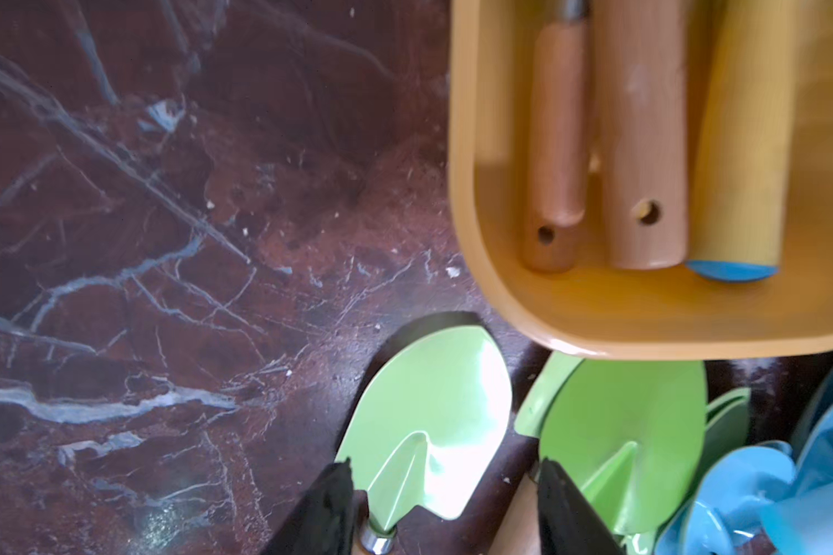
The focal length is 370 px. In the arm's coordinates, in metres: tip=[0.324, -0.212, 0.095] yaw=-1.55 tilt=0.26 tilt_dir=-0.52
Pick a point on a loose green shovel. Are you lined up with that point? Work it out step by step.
Loose green shovel: pixel (432, 418)
Where the gripper would land: (420, 347)
Error right in the image ≈ 0.005 m
Error up in the image ≈ -0.034 m
Image right, in the arm's axes = (cos(yaw), sin(yaw)) = (cos(-1.55), sin(-1.55)) = (0.021, -1.000)
Image up, in the arm's axes = (-sin(yaw), cos(yaw)) = (1.000, 0.021)
Move = error right × image right + error up × image up = 0.005 × (0.021, -1.000) + (-0.034) × (1.000, 0.021) = (-0.034, -0.006) m
Target = tip + move = (0.324, -0.212) + (-0.034, -0.006) = (0.290, -0.218) m
Distance to move = √((-0.034)² + (-0.006)²) = 0.035 m
Lined up (within 0.02 m)? 0.035 ≥ 0.02, so no
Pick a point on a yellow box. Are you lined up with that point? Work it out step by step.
Yellow box: pixel (463, 112)
Where the gripper would land: (420, 347)
Error right in the image ≈ 0.007 m
Error up in the image ≈ 0.084 m
Image right, in the arm's axes = (cos(yaw), sin(yaw)) = (cos(-1.55), sin(-1.55)) = (0.021, -1.000)
Image up, in the arm's axes = (-sin(yaw), cos(yaw)) = (1.000, 0.021)
Move = error right × image right + error up × image up = 0.007 × (0.021, -1.000) + 0.084 × (1.000, 0.021) = (0.084, -0.005) m
Target = tip + move = (0.324, -0.212) + (0.084, -0.005) = (0.408, -0.217) m
Distance to move = √(0.084² + (-0.005)²) = 0.084 m
Lined up (within 0.02 m)? 0.084 ≥ 0.02, so no
